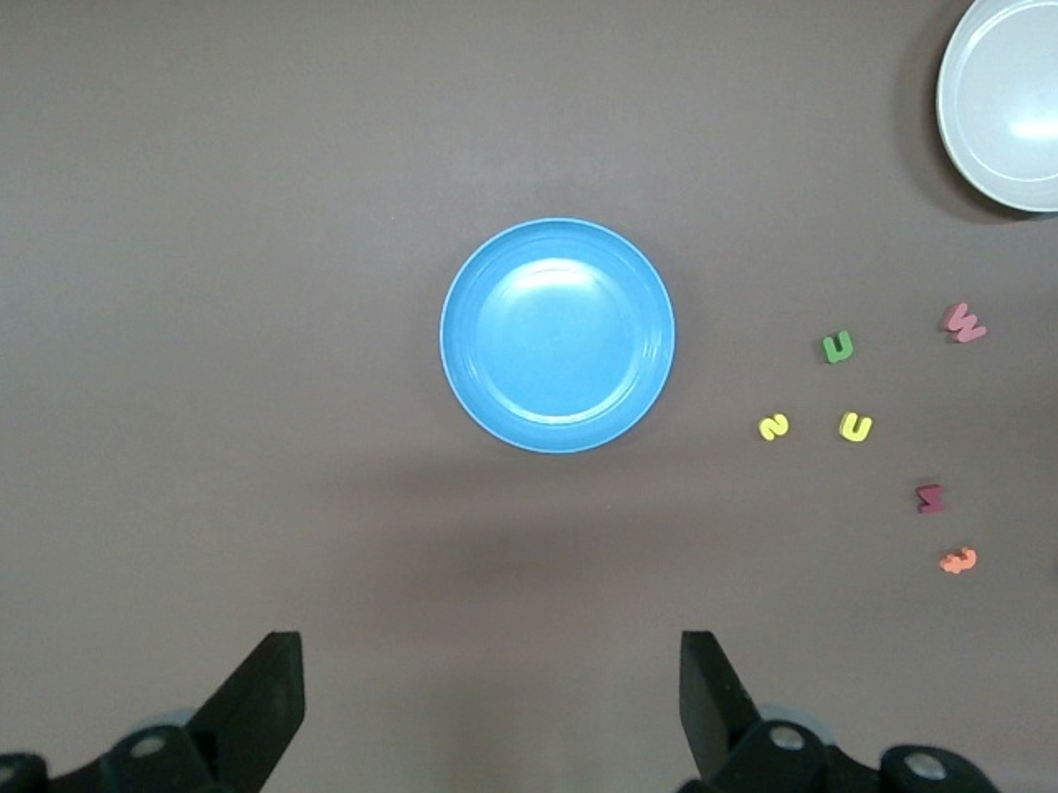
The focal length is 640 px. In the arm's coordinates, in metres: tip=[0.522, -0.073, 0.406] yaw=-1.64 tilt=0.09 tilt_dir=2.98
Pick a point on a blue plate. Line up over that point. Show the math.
Blue plate: pixel (556, 318)
Where the gripper would land: (526, 391)
Error right in the image ≈ 0.027 m
Error up in the image ≈ 0.064 m
Image right, in the arm's axes = (cos(yaw), sin(yaw)) = (cos(-1.64), sin(-1.64)) = (-0.069, -0.998)
Image up, in the arm's axes = (-sin(yaw), cos(yaw)) = (0.998, -0.069)
Move = error right × image right + error up × image up = 0.027 × (-0.069, -0.998) + 0.064 × (0.998, -0.069) = (0.062, -0.031) m
Goal = tip + move = (0.522, -0.073) + (0.062, -0.031) = (0.584, -0.104) m
Length of the move = √(0.062² + (-0.031)²) = 0.069 m
Already lined up (within 0.02 m)? 0.069 ≥ 0.02, so no
